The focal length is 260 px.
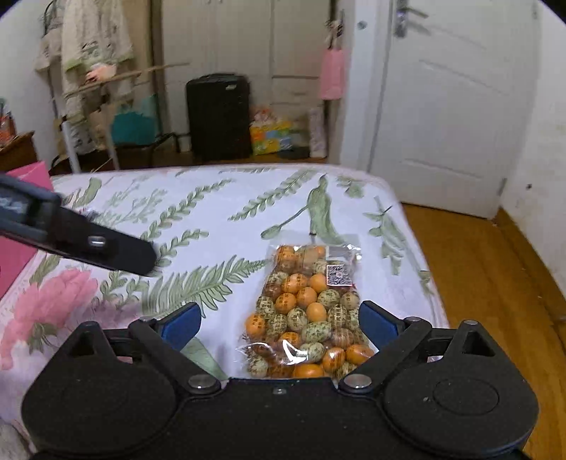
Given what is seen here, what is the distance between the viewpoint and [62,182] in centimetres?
47.6

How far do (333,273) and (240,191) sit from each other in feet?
0.698

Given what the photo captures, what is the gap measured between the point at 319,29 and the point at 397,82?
0.771m

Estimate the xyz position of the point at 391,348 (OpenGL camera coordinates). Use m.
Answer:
(0.035, -0.031, -0.072)

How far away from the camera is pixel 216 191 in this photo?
1.229 feet

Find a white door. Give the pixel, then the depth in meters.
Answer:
(446, 106), 0.887 meters

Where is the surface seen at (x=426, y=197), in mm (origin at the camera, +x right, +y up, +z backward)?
(756, 255, -1197)

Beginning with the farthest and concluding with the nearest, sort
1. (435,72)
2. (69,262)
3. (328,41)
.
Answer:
(328,41)
(435,72)
(69,262)

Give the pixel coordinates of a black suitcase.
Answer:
[218, 117]

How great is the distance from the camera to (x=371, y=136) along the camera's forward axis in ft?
3.489

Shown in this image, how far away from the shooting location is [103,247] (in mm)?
105

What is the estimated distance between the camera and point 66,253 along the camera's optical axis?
0.282ft

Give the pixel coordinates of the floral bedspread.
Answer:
[198, 219]

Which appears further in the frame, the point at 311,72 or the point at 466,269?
the point at 311,72

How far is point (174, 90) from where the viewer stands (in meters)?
1.418

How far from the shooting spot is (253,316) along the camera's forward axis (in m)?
0.191

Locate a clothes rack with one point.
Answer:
(88, 71)

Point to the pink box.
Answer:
[13,258]

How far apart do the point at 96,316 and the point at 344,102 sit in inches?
47.10

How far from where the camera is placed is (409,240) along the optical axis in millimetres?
343

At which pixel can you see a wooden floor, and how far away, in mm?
[495, 269], 908 mm

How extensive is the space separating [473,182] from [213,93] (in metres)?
1.503

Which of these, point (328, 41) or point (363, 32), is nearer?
point (363, 32)
